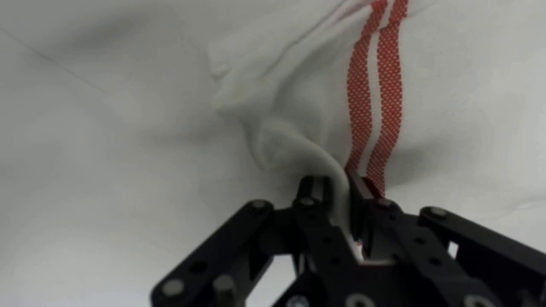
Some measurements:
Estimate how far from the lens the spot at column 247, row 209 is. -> around 121 mm
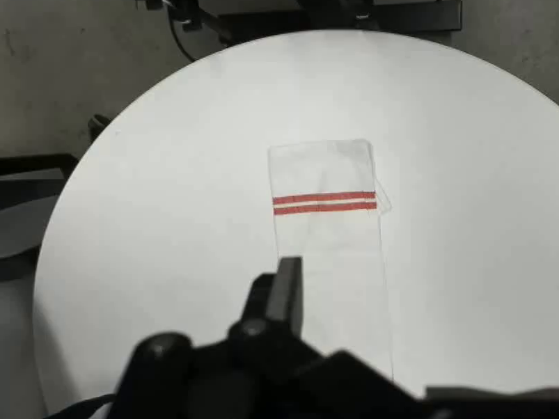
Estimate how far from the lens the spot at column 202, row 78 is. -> around 700 mm
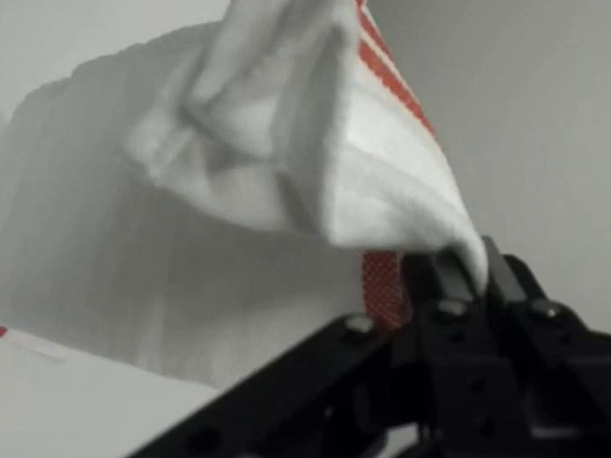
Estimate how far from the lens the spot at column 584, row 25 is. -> around 804 mm
